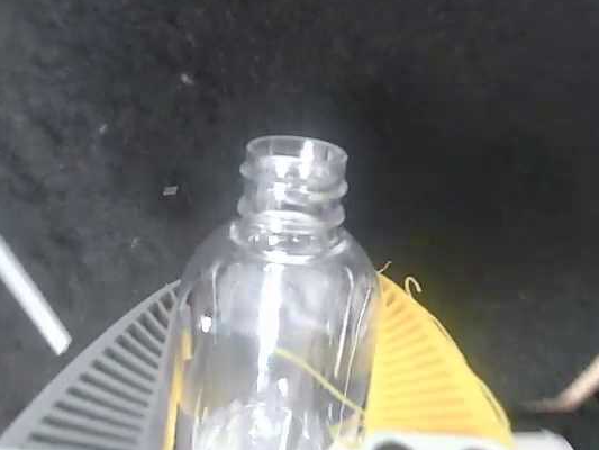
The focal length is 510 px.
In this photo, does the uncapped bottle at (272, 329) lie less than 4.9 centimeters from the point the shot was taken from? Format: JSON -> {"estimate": false}
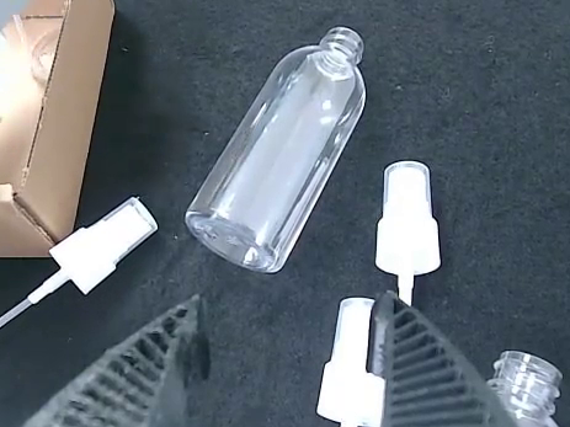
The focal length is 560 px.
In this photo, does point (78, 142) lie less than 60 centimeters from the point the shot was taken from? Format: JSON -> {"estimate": true}
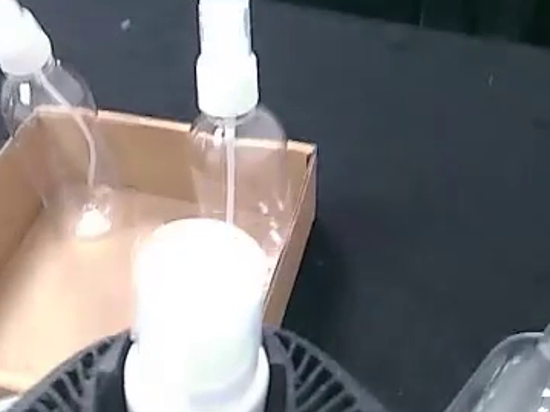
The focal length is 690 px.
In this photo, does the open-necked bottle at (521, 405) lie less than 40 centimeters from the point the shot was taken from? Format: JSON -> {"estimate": true}
